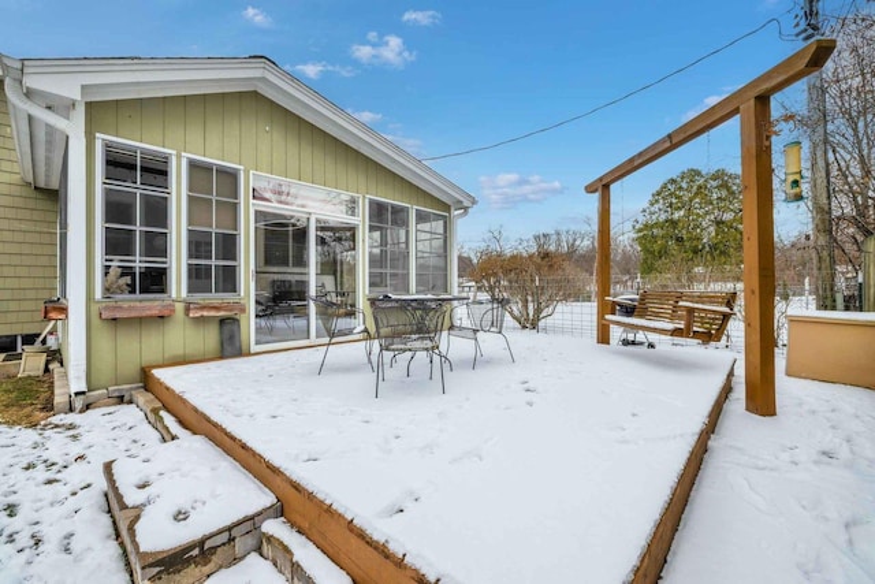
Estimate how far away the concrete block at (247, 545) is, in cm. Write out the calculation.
Edges: (234, 550), (260, 536)
Physical span ≈ 11.5 cm
Span in the image = √((260 − 234)² + (550 − 536)²) = 30 px
Focal length ≈ 390 px
Distance = focal length × physical span ÷ span in the image = 390 × 11.5 ÷ 30 = 149.5 cm
